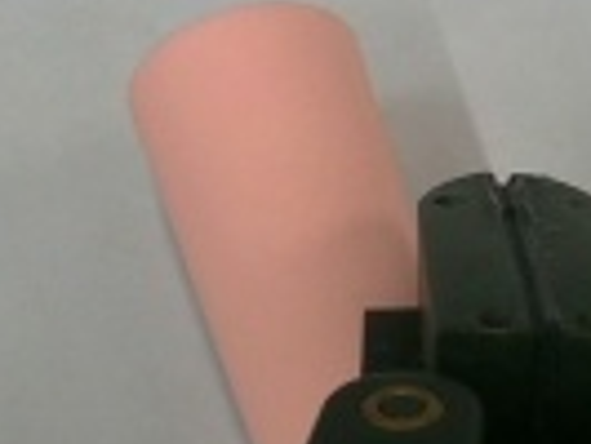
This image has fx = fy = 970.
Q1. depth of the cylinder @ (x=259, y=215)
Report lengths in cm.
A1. 11.4

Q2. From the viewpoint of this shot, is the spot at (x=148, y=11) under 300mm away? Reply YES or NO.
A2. YES.

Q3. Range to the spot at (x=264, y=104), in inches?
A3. 4.5

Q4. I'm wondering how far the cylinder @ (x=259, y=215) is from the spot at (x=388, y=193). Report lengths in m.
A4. 0.018

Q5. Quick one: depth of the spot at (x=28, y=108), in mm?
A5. 158

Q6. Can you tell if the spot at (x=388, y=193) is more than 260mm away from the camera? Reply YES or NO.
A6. NO.

